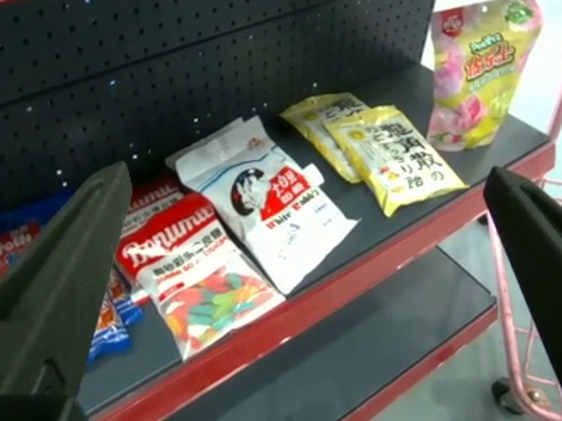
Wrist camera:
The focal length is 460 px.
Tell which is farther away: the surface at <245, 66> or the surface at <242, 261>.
the surface at <245, 66>
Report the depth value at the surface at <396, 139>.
about 67.2 centimeters
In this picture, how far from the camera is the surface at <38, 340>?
about 7.5 centimeters
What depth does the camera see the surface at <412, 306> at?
about 95.1 centimeters
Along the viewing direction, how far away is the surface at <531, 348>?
about 96.1 centimeters
